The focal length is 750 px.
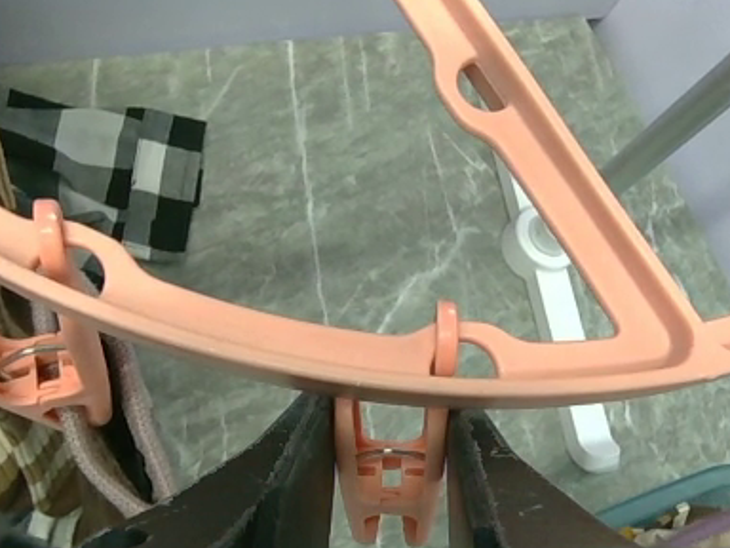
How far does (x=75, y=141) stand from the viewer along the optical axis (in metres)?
0.52

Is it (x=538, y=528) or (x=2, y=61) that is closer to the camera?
(x=538, y=528)

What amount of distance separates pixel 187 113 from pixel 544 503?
1.700 ft

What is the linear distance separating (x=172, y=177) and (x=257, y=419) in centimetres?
17.6

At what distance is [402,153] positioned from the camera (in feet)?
2.00

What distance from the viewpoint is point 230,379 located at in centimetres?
48.9

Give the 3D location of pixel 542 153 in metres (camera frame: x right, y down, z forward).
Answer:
(0.032, -0.022, 0.133)

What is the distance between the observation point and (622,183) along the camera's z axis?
0.49 metres

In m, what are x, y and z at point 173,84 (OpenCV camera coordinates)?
(-0.139, -0.138, 0.568)

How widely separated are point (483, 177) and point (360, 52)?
14.8cm

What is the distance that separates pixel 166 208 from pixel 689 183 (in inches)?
19.92

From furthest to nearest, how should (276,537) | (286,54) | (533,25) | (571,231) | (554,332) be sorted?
(533,25) → (286,54) → (554,332) → (571,231) → (276,537)

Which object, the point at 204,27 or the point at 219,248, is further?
the point at 204,27

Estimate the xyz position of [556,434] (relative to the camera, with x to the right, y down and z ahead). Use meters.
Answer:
(0.144, 0.121, 0.546)

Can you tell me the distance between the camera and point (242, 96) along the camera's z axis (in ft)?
1.91

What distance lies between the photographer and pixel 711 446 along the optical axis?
0.59m

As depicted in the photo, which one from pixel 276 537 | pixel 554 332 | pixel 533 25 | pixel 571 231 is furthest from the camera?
pixel 533 25

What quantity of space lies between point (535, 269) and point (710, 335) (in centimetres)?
46.3

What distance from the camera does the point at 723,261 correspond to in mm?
709

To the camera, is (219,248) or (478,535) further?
(219,248)

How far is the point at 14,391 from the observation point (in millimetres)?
144

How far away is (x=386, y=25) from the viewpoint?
652mm

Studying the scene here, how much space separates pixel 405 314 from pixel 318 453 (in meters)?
0.44
